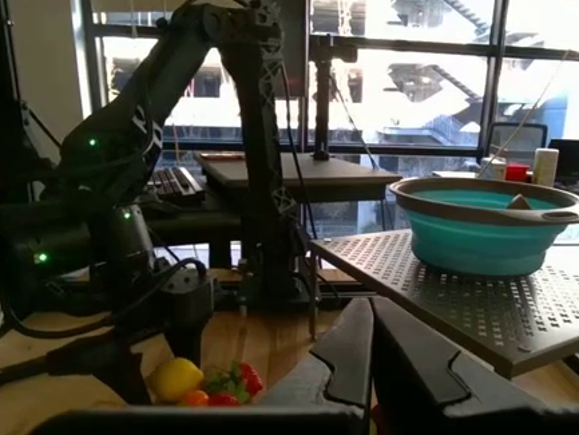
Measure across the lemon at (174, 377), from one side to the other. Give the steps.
Real size ≈ 3.6 cm
Edges: (163, 363), (185, 392)
Size in pixels = sqrt((185 - 163)^2 + (392 - 363)^2) = 36 px
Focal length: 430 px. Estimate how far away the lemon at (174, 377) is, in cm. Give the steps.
Depth = focal length * real size / size in pixels = 430 * 3.6 / 36 = 43.0 cm
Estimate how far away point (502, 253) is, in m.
0.405
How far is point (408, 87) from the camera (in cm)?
332.6
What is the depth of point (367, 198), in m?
1.093
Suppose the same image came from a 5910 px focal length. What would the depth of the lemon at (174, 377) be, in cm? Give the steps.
Depth = focal length * real size / size in pixels = 5910 * 3.6 / 36 = 591.0 cm
